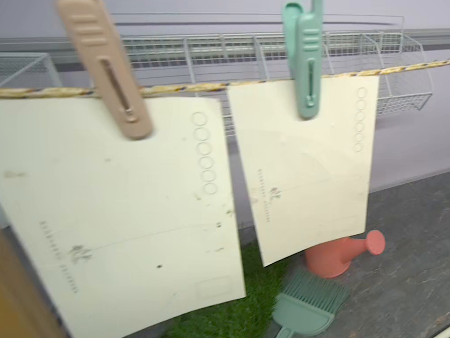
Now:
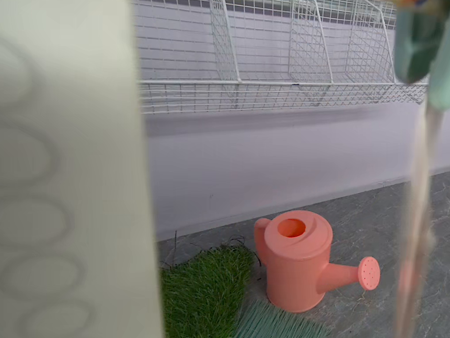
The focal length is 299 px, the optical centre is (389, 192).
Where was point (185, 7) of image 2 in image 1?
[242, 63]
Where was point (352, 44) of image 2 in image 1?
[363, 70]
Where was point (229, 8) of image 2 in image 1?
[268, 59]
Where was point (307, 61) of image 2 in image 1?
hidden
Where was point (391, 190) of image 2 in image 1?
[410, 186]
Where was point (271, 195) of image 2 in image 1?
hidden
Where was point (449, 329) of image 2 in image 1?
[449, 292]
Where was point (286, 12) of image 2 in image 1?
hidden
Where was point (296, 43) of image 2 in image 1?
hidden
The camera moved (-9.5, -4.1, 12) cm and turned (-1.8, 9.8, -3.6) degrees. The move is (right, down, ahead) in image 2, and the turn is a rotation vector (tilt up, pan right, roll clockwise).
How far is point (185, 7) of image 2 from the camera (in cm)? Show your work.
Match in image 1: (242, 63)
Lens distortion: small, but non-square pixels can throw off triangulation
Estimated depth ≈ 40.1 cm
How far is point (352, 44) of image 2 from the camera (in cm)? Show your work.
Match in image 1: (363, 70)
Lens distortion: small, but non-square pixels can throw off triangulation
Estimated depth ≈ 55.6 cm
